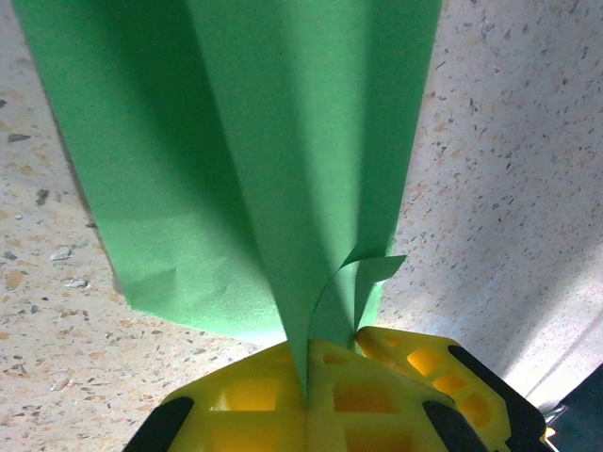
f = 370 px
> Which one is closer to the lens, the green paper at (273, 169) or pixel (27, 152), in this image? Answer in a sentence.
That's pixel (27, 152).
> Which one is closer to the lens, pixel (32, 428) or pixel (327, 380), in this image? Answer in a sentence.
That's pixel (327, 380).
> Which one is closer to the lens, pixel (76, 213) or pixel (463, 333), in this image? Answer in a sentence.
That's pixel (76, 213).
> Which one is closer to the lens, pixel (24, 220) or pixel (268, 242), in this image? Answer in a sentence.
That's pixel (24, 220).
